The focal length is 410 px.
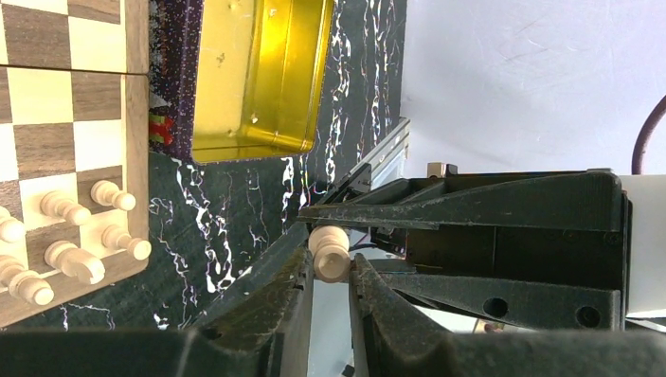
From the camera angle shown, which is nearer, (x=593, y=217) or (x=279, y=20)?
(x=593, y=217)

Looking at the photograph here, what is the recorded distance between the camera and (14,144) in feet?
0.699

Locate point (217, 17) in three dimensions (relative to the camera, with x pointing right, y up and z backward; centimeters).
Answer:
(-9.5, 14.0, -34.1)

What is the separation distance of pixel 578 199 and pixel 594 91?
0.615 meters

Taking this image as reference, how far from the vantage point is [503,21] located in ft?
2.200

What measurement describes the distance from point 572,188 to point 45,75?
0.260 meters

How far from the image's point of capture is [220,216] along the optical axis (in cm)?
41.2

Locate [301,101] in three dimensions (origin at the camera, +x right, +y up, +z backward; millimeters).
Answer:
(-32, 89, -428)

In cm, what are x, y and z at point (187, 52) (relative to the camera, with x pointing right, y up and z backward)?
(-9.5, 8.8, -27.0)

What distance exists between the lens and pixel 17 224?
7.85 inches

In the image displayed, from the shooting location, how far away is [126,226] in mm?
286

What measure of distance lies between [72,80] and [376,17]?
47.9cm

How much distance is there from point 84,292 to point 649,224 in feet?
1.036

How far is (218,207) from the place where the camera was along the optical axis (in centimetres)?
40.5

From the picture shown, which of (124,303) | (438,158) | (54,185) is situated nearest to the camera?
(54,185)

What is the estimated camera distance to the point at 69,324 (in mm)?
291

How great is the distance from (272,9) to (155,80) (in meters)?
0.160

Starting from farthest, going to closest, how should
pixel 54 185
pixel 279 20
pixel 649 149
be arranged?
pixel 649 149 > pixel 279 20 > pixel 54 185

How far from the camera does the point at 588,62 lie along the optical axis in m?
0.640

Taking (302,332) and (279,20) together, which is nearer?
(302,332)

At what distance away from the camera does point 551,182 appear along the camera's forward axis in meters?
0.162

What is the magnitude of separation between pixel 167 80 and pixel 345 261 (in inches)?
8.04

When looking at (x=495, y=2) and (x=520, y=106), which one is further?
(x=520, y=106)
